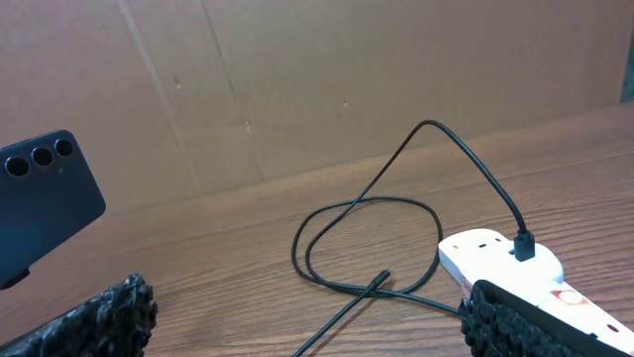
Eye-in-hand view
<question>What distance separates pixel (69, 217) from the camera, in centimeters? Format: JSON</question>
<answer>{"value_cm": 24}</answer>
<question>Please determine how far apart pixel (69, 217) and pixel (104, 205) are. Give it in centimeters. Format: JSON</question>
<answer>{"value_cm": 3}</answer>
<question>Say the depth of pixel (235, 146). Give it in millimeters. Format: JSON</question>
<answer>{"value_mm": 634}</answer>
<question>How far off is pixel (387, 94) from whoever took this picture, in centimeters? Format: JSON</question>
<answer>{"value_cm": 58}</answer>
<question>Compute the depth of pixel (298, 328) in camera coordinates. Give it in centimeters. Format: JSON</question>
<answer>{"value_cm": 31}</answer>
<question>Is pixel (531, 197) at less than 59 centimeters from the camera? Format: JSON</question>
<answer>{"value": true}</answer>
